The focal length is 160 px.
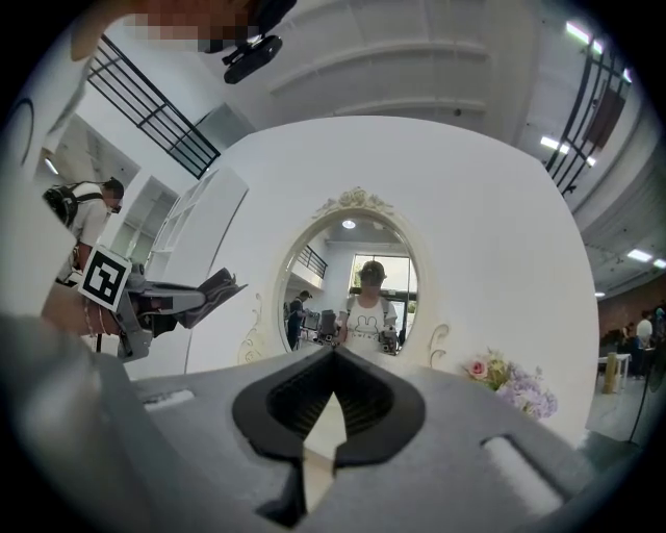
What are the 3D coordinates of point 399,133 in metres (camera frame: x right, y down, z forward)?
(0.360, -0.750, 0.682)

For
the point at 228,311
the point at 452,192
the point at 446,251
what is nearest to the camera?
the point at 446,251

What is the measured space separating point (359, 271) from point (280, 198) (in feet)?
1.971

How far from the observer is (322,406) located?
88mm

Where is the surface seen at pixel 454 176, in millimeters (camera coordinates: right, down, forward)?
(476, -365, 483)

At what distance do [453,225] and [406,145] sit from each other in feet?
1.702

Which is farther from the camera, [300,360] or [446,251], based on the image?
[446,251]

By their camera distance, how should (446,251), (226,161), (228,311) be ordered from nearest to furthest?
(446,251) → (228,311) → (226,161)

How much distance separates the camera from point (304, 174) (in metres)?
0.791

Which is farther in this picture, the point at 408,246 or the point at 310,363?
the point at 408,246

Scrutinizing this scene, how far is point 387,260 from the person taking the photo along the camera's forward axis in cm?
48.3

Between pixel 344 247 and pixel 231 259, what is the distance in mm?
628

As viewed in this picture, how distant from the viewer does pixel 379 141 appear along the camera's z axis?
0.699 metres

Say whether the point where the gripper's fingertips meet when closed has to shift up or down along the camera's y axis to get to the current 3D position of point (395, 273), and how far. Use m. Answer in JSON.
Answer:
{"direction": "up", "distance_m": 0.037}

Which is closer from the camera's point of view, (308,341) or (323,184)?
(308,341)

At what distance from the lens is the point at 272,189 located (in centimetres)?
85.5

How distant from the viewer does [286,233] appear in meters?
0.647

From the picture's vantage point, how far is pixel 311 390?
0.259 feet

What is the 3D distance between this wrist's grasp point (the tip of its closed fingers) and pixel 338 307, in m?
0.387

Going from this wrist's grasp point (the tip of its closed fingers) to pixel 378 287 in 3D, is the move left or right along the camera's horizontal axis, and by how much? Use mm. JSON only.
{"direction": "right", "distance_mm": 139}

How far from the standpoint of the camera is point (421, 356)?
321mm

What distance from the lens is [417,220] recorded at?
1.516 ft

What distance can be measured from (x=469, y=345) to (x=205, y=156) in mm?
4418

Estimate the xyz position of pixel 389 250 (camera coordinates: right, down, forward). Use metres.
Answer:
(0.178, -0.057, 0.491)

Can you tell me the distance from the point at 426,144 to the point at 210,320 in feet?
4.614

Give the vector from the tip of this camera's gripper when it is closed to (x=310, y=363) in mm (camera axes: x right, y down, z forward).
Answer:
(-7, 2, -24)

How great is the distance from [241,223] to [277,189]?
294 mm
